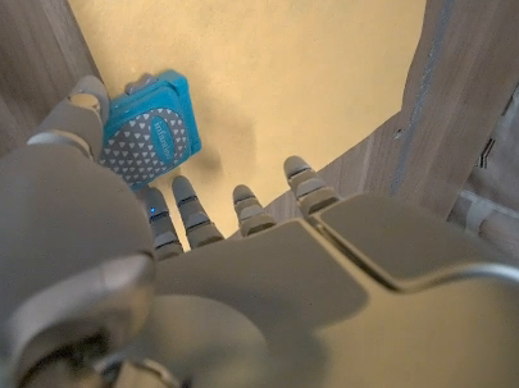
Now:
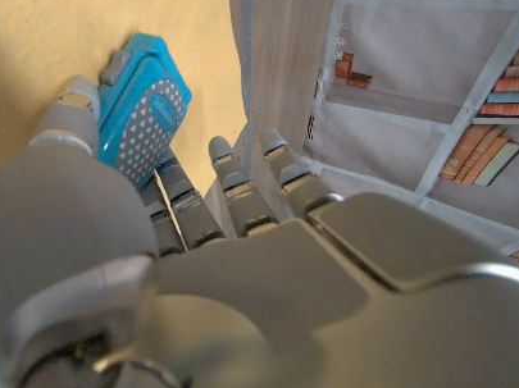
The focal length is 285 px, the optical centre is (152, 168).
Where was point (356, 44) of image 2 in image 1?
out of view
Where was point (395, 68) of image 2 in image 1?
out of view
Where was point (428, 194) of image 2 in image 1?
out of view
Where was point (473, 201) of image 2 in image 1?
out of view
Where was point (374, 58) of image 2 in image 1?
out of view
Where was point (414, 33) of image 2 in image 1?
out of view
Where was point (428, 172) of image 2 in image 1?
out of view
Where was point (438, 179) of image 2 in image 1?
out of view
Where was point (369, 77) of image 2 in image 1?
out of view
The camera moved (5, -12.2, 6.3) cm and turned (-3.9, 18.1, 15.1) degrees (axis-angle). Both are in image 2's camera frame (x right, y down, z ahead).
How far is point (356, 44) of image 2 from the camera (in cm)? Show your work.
Same point in image 1: out of view, so can't triangulate
Depth: about 45.3 cm
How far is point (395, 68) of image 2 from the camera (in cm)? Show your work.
Same point in image 1: out of view, so can't triangulate
Depth: about 44.5 cm
